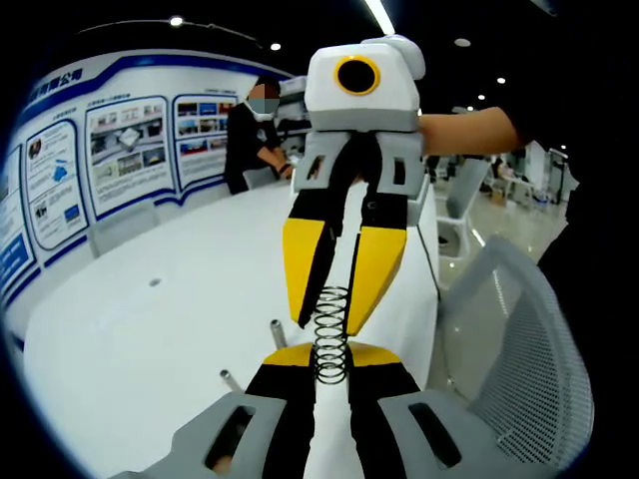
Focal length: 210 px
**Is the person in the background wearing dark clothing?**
Yes, dark clothing

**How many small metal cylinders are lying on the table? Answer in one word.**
Two

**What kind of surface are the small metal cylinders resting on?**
A white tabletop

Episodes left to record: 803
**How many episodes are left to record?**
803 episodes

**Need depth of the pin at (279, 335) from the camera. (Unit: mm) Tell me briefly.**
Maybe 249 millimeters.

